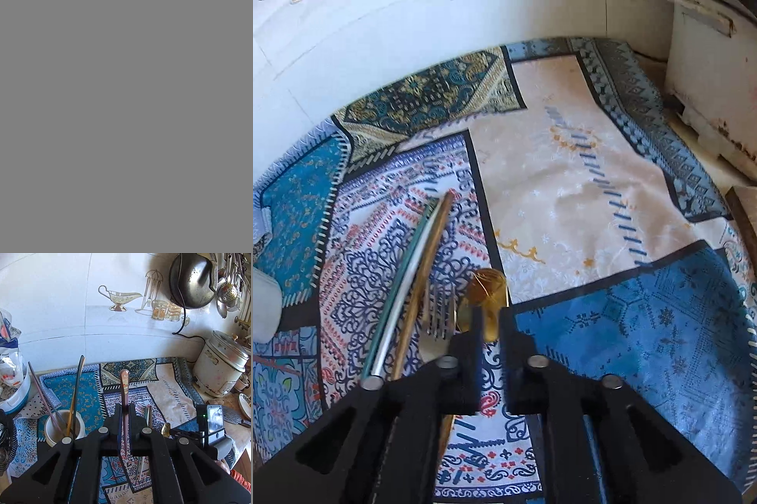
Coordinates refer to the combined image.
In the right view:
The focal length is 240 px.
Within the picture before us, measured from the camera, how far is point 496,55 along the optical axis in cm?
21.9

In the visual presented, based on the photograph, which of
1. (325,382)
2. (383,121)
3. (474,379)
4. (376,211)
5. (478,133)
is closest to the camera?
(474,379)

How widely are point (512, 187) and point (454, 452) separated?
20.3 cm

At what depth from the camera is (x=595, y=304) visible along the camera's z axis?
14.5 cm

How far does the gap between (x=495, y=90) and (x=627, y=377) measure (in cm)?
32.5

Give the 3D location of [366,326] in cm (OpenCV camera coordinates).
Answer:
(-10.6, 5.7, 15.5)

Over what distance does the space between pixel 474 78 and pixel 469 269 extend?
0.794 ft

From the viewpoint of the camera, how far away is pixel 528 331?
0.144m

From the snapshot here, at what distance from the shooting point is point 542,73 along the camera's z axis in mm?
240

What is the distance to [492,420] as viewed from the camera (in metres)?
0.120

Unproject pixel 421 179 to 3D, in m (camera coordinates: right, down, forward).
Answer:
(-0.079, -0.070, 0.211)

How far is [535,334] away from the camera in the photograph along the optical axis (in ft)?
0.467

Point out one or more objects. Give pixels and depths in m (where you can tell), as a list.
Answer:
- gold spoon (488,298)
- tabletop (590,186): 0.183 m
- fork (437,314): 0.154 m

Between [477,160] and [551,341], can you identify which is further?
[477,160]

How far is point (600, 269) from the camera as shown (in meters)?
0.155

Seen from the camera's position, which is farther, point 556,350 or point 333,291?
point 333,291

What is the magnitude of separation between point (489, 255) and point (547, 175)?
8.6cm

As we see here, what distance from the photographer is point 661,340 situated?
0.127 meters
